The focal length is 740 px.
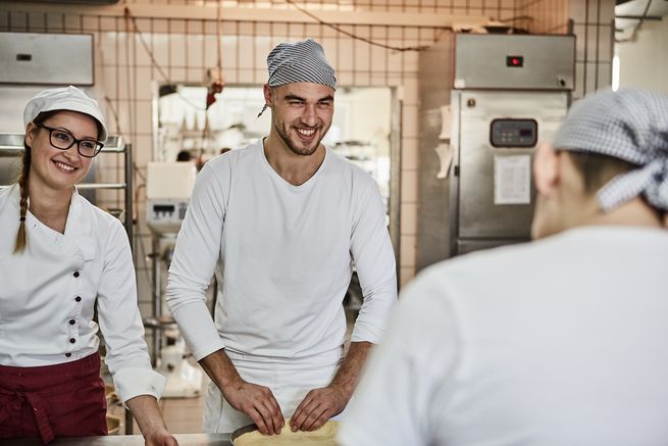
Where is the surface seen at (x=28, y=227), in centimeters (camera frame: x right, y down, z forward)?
(-79, 1, 190)

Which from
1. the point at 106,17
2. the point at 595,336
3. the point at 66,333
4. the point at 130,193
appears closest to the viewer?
the point at 595,336

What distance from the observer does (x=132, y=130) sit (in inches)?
200

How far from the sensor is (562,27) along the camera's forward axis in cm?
465

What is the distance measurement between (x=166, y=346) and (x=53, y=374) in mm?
3361

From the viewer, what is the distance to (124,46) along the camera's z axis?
5.00 meters

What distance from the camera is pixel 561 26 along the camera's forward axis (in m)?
4.67

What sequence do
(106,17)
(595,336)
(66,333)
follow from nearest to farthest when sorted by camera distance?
(595,336) < (66,333) < (106,17)

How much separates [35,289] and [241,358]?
0.57 m

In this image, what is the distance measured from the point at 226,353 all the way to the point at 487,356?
4.48 feet

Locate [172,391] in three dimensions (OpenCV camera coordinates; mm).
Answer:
(-995, 1039, 4543)

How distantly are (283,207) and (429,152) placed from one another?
297 centimetres

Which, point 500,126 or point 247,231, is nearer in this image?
point 247,231

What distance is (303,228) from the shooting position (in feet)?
6.74

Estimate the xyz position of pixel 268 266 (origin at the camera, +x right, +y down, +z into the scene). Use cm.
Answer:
(-18, 12, 203)

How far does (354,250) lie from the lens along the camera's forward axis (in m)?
2.12

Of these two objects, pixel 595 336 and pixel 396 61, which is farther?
pixel 396 61

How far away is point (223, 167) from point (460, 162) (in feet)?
8.38

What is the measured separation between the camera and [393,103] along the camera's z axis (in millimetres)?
5328

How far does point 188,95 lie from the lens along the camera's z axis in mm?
7422

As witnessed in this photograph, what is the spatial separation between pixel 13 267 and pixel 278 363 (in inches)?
29.0

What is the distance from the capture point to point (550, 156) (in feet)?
2.86

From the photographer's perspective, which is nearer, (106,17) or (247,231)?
(247,231)
